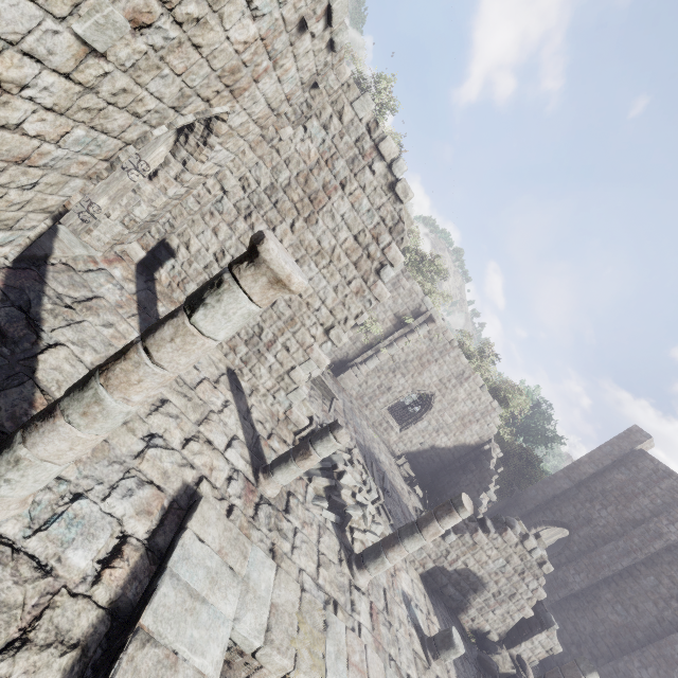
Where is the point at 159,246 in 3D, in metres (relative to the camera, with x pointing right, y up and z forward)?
(-4.63, 2.39, 8.75)

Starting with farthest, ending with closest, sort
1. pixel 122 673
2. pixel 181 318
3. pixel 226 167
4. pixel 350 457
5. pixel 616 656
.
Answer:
pixel 616 656, pixel 350 457, pixel 226 167, pixel 122 673, pixel 181 318

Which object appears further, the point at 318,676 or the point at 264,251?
the point at 318,676

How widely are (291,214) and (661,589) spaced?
26.8 meters

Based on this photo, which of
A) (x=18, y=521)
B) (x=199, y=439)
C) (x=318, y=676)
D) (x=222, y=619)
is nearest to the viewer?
(x=18, y=521)

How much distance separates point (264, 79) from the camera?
608cm

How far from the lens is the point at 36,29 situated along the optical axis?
2.94 m

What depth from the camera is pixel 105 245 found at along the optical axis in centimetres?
740

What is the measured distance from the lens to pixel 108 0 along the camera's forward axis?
3.14 meters

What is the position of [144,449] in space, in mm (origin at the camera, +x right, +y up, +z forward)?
(-3123, -1778, 5445)

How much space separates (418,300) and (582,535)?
18.6 metres

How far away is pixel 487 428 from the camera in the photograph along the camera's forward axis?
2158 centimetres

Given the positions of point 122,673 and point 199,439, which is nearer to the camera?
point 122,673

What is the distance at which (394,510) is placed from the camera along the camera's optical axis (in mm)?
14125

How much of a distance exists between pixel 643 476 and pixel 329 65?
28819mm

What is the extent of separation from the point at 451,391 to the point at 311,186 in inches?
629

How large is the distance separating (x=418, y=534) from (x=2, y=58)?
9.99 m

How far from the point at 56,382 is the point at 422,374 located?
18.0 meters

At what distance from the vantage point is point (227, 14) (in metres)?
4.25

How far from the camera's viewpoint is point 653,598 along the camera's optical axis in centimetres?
1827

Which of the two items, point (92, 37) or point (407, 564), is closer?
point (92, 37)

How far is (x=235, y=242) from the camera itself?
8812 mm

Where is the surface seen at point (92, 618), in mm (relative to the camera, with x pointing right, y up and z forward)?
(-2598, -2945, 3576)
